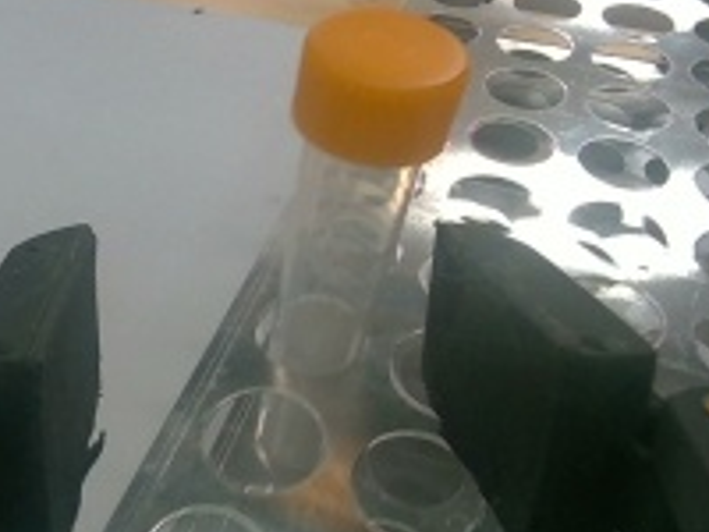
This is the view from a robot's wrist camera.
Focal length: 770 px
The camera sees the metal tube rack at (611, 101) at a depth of 199mm.
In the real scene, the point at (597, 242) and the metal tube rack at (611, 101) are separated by 53mm, point to point.
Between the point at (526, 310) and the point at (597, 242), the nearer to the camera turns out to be the point at (526, 310).
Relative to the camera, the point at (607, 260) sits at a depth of 157mm.
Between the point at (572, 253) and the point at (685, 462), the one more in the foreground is the point at (685, 462).
